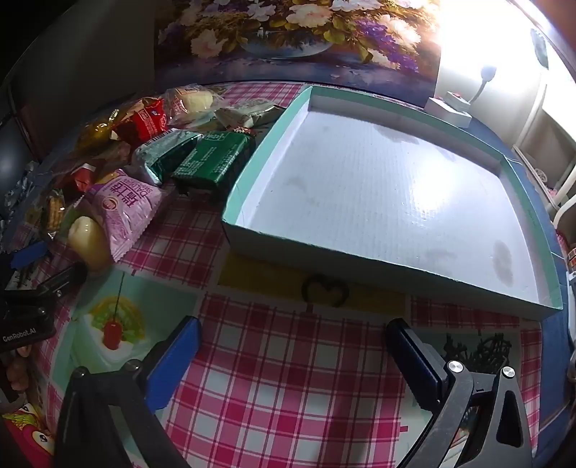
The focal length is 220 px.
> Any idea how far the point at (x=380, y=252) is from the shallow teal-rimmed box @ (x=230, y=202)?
9.6cm
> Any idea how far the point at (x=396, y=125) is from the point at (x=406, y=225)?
16.8cm
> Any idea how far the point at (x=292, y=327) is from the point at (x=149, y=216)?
12.0cm
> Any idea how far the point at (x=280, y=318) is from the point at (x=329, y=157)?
14.2cm
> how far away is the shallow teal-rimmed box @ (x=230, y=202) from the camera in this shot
11.7cm
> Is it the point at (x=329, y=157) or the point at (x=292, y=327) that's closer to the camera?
The point at (x=292, y=327)
